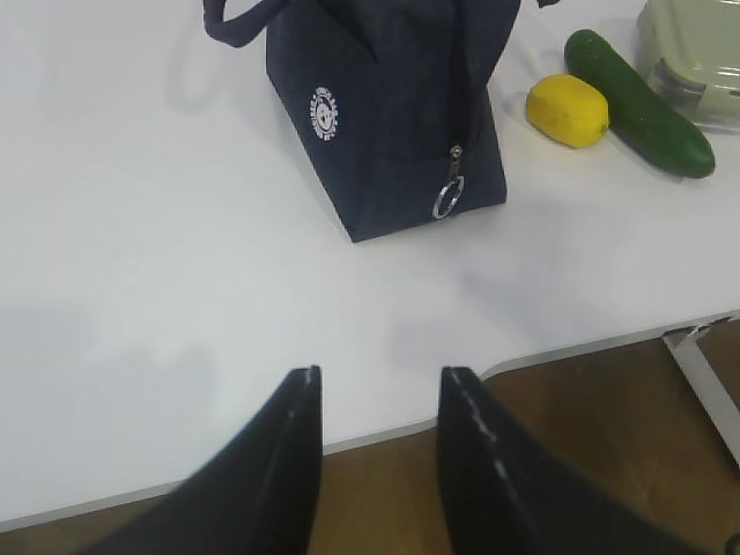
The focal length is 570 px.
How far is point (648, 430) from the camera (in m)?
1.078
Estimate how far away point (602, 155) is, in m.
0.431
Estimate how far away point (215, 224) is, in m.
0.390
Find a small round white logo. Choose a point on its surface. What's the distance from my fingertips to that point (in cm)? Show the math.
Where the fingertips would meet: pixel (380, 408), depth ~ 12.0 cm
Small round white logo: pixel (325, 113), depth ~ 36.4 cm
Ahead = object depth - fingertip depth = 36.4 - 12.0 = 24.4 cm
Right of the fingertips ~ -3.1 cm
Down from the fingertips ~ -12.4 cm
Straight-line distance = sqrt(ahead**2 + right**2 + down**2) = sqrt(24.4**2 + (-3.1)**2 + (-12.4)**2) = 27.5 cm
